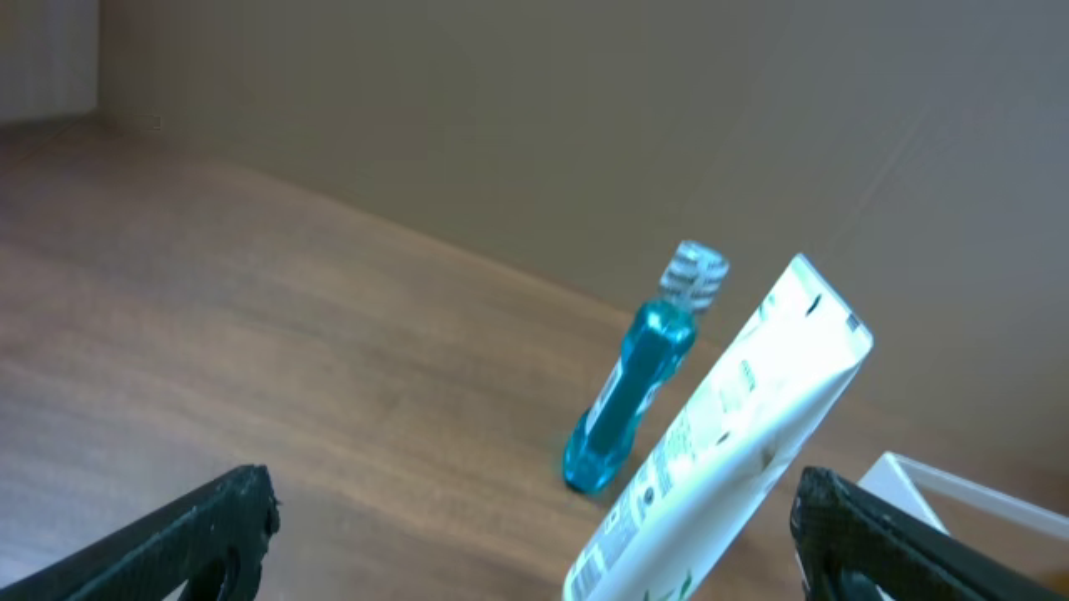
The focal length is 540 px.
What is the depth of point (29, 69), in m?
0.532
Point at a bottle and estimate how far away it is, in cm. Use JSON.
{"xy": [658, 341], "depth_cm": 31.0}
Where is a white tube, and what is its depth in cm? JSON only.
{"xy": [780, 374], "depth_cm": 18.4}
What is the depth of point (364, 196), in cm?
62.4
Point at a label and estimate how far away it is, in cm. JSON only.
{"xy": [618, 369], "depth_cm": 33.3}
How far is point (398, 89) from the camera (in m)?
0.566
